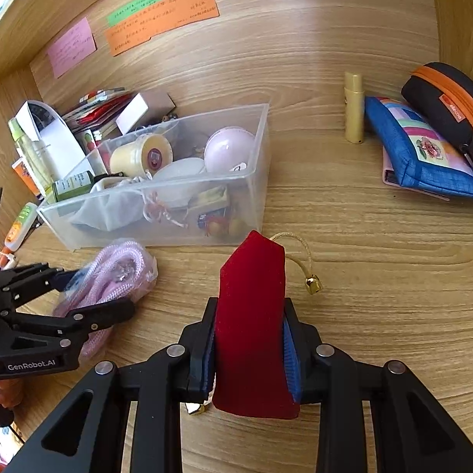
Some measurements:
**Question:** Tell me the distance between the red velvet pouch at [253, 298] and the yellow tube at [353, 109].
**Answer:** ~28.2 cm.

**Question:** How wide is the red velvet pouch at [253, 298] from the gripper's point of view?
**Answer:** ~3.1 cm.

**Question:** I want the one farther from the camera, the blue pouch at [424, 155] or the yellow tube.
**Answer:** The yellow tube.

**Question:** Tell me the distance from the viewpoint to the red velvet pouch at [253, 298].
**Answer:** ~9.9 cm.

